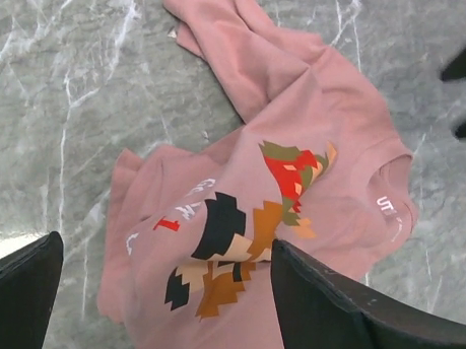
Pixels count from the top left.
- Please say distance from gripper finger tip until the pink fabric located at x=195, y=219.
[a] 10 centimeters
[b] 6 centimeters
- [b]
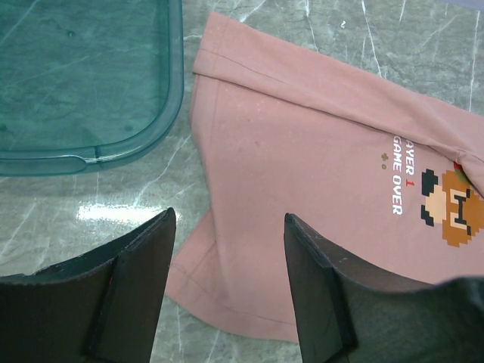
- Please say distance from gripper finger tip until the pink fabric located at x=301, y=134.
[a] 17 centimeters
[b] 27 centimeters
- [b]
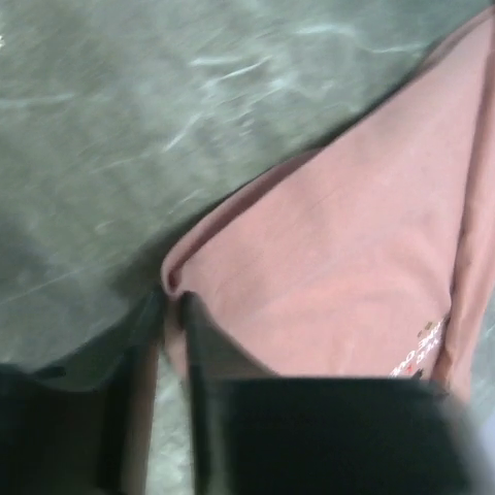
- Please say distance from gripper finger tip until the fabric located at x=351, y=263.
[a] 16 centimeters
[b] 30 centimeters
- [a]
